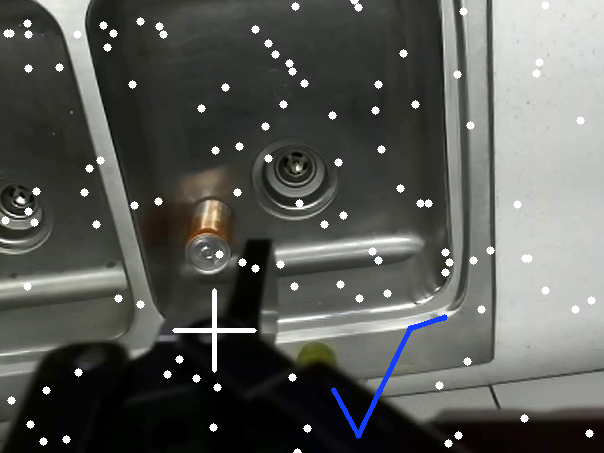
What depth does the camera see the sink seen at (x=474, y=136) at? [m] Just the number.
0.732
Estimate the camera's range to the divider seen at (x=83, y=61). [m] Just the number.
0.694
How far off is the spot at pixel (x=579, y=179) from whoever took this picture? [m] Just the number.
0.758
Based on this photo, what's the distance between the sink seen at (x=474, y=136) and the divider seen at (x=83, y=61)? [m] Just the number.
0.414
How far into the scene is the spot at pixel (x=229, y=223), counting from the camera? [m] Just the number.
0.895
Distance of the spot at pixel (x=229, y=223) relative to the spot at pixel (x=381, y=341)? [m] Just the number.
0.245
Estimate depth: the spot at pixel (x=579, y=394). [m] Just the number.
0.843
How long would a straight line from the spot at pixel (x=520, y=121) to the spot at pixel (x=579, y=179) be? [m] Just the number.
0.101
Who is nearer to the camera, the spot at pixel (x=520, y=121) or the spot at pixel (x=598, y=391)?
spot at pixel (x=520, y=121)
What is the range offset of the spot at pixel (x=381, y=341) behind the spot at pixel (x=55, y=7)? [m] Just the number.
0.171
